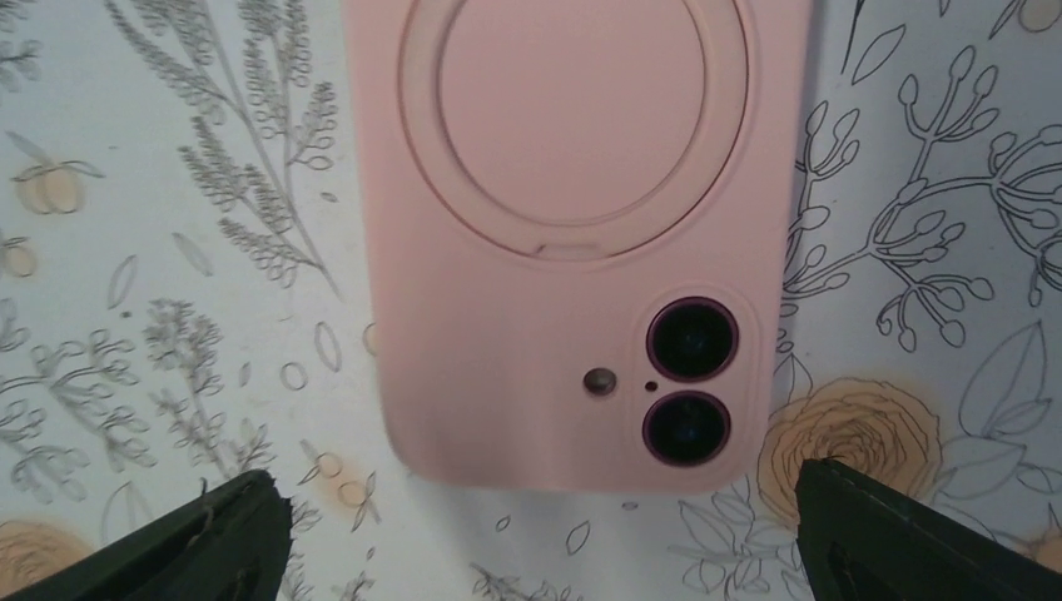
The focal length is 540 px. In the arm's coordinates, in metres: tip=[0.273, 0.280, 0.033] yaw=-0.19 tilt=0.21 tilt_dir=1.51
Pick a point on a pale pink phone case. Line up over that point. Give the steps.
Pale pink phone case: at (576, 124)
Where the gripper would land: (547, 452)
Error right in the image ≈ 0.006 m
Error up in the image ≈ 0.064 m
Image right, in the arm's axes = (cos(yaw), sin(yaw)) = (cos(-0.19), sin(-0.19)) = (0.982, -0.189)
Image up, in the arm's axes = (-sin(yaw), cos(yaw)) = (0.189, 0.982)
Move = error right × image right + error up × image up = 0.006 × (0.982, -0.189) + 0.064 × (0.189, 0.982) = (0.018, 0.062) m
Target = tip + move = (0.273, 0.280) + (0.018, 0.062) = (0.291, 0.342) m
Distance to move = √(0.018² + 0.062²) = 0.065 m
Lined up before moving (within 0.02 m)? 0.065 ≥ 0.02, so no
